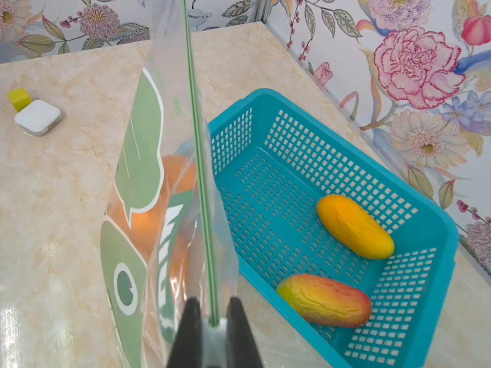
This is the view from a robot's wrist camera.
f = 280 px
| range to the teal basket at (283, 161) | 525 millimeters. |
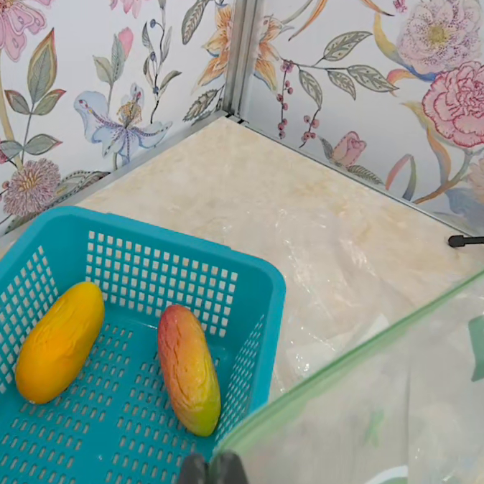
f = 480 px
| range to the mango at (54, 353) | 440 millimeters. |
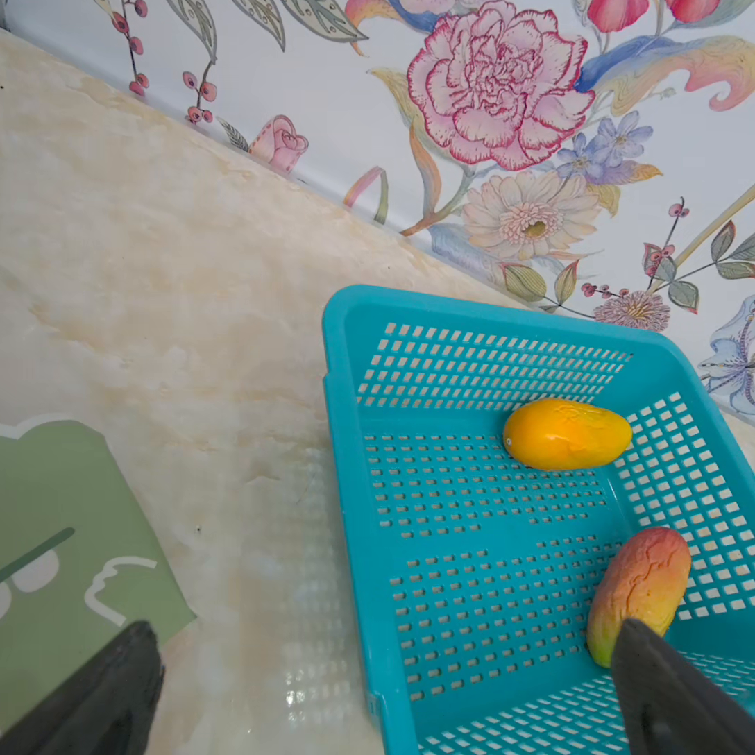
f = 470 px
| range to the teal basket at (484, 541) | 355 millimeters. |
